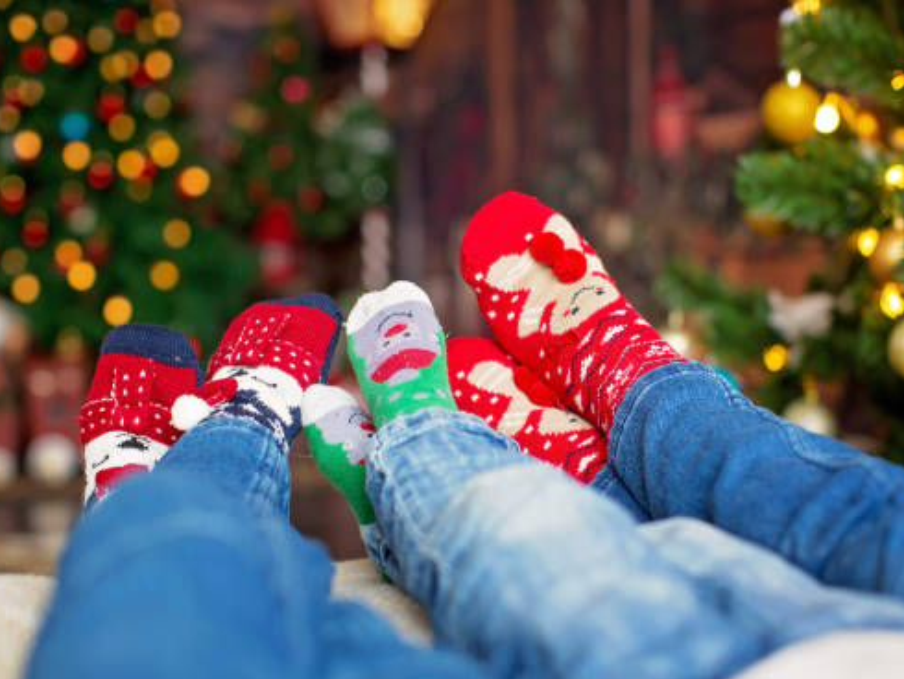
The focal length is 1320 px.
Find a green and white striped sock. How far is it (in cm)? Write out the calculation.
Location: (340, 443)
Opposite edges: (320, 384), (368, 524)
Size in pixels = √((368 - 320)² + (524 - 384)²) = 148 px
Physical size ≈ 11.2 cm
Distance = focal length × physical size / size in pixels = 1320 × 11.2 / 148 = 99.9 cm
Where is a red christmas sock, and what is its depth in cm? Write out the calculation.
Location: (558, 305)
Opposite edges: (480, 209), (626, 390)
Size in pixels = √((626 - 480)² + (390 - 209)²) = 233 px
Physical size ≈ 20.0 cm
Distance = focal length × physical size / size in pixels = 1320 × 20.0 / 233 = 113.3 cm
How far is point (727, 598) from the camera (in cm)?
71.5
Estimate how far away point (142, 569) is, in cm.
66.0
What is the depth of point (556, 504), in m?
0.727
